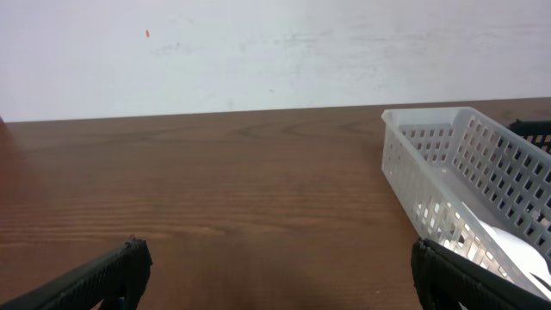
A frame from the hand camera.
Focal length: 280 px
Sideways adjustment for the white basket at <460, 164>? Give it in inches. right 10.1
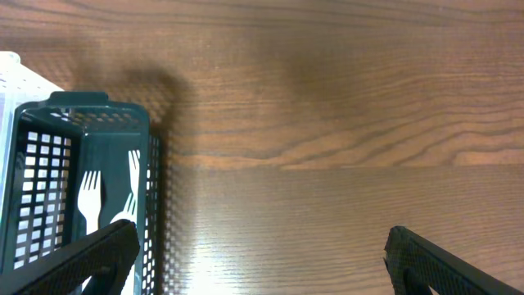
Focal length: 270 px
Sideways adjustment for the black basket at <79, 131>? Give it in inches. left 8.6
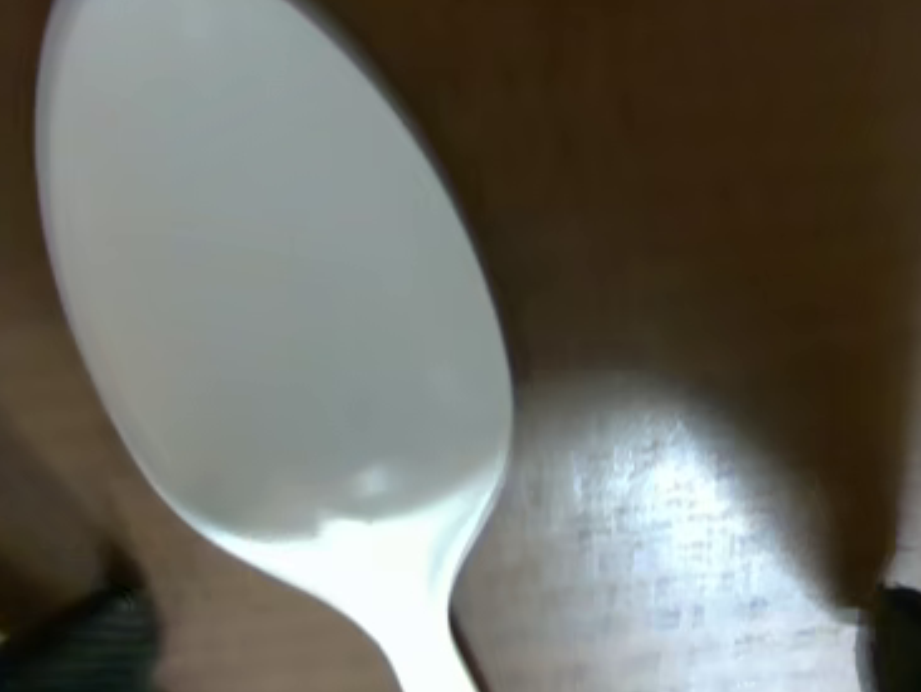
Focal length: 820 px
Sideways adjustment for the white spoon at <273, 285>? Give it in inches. left 0.7
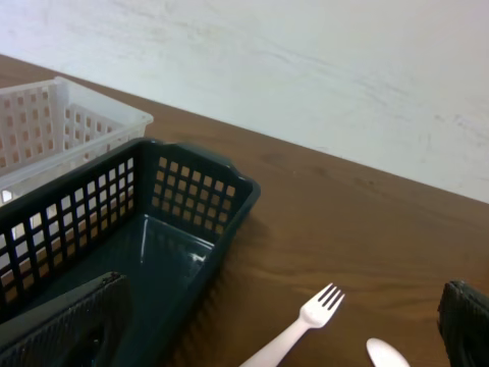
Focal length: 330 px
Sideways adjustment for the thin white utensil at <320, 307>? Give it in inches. right 1.4
